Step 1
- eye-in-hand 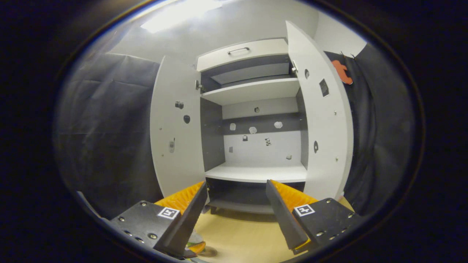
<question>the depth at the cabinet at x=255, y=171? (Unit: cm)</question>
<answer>Seen from the camera, the cabinet at x=255, y=171 lies at a depth of 59.0 centimeters.</answer>
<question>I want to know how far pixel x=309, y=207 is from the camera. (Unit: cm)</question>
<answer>The scene depth at pixel x=309, y=207 is 6.1 centimeters.</answer>
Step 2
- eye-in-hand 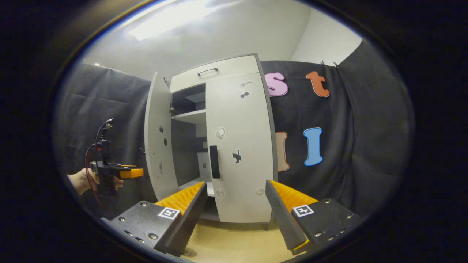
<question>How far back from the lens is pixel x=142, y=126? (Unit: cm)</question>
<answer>The scene depth at pixel x=142, y=126 is 78.1 centimeters.</answer>
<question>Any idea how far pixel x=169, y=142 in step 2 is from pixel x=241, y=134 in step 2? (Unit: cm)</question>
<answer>From pixel x=169, y=142 in step 2 to pixel x=241, y=134 in step 2 it is 38.3 centimeters.</answer>
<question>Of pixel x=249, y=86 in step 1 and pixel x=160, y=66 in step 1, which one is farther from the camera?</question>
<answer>Of pixel x=160, y=66 in step 1 and pixel x=249, y=86 in step 1, the camera is farther from pixel x=249, y=86 in step 1.</answer>
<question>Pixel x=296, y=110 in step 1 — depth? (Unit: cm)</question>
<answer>By my estimate, pixel x=296, y=110 in step 1 is 63.4 centimeters from the camera.</answer>
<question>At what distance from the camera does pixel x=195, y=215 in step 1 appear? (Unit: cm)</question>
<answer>Pixel x=195, y=215 in step 1 sits 8.3 centimeters from the camera.</answer>
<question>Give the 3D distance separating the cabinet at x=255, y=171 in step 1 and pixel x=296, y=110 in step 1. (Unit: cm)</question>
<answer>The cabinet at x=255, y=171 in step 1 and pixel x=296, y=110 in step 1 are 47.7 centimeters apart.</answer>
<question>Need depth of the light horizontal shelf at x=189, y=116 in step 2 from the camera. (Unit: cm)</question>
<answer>The picture puts the light horizontal shelf at x=189, y=116 in step 2 at a depth of 60.2 centimeters.</answer>
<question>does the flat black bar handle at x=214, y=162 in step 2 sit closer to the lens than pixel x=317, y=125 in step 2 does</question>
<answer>Yep</answer>
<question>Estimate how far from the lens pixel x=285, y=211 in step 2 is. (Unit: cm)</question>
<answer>The picture puts pixel x=285, y=211 in step 2 at a depth of 7.0 centimeters.</answer>
